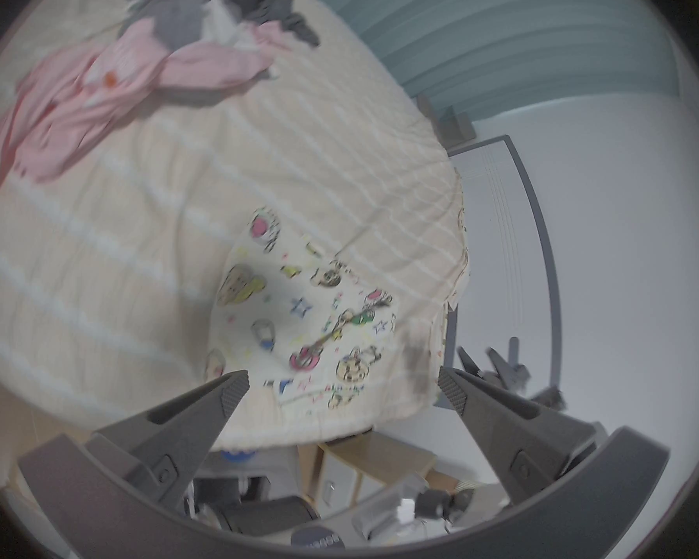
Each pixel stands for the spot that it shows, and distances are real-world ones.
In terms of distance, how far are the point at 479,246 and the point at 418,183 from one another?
0.489 metres

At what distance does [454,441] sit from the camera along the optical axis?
0.663m

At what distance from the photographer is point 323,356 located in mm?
258

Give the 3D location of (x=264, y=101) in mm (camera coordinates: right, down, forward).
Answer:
(-138, -290, 245)

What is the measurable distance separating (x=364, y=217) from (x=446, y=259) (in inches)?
12.86

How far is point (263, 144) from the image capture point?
9.73 inches

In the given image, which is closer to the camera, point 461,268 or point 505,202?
point 461,268

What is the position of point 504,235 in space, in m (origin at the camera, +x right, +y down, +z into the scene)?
(0.715, -0.197, 0.790)

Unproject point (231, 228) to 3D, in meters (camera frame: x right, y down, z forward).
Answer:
(-0.139, -0.060, 0.214)

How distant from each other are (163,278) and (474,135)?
5.384 ft

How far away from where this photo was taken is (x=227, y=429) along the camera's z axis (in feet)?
0.606

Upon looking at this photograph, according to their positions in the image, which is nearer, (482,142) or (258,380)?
(258,380)

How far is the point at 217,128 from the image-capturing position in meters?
0.195

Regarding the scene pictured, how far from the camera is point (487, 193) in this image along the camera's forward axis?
896mm

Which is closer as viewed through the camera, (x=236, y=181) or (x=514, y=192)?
(x=236, y=181)

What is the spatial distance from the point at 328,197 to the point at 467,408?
34.4cm

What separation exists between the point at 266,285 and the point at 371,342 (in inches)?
7.64

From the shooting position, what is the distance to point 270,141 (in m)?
0.256

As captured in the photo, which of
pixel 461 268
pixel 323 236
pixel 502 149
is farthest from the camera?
pixel 502 149

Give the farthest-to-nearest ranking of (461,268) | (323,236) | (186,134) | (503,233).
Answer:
(503,233) > (461,268) > (323,236) > (186,134)

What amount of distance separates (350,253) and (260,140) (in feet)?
0.780

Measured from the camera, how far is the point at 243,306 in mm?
192

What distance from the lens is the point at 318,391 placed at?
0.886ft
